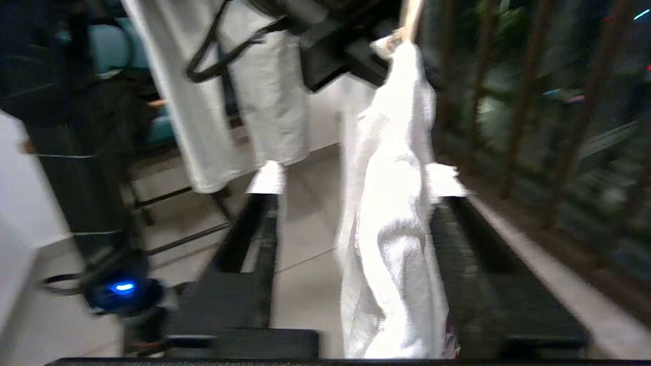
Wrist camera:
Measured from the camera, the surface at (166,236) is 59 in away.
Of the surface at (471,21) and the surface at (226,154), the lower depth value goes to the surface at (471,21).
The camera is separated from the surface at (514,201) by 34 in.
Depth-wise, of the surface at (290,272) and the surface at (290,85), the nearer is the surface at (290,85).
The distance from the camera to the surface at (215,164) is 38 in.
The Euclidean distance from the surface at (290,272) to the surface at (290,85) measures 26 in.
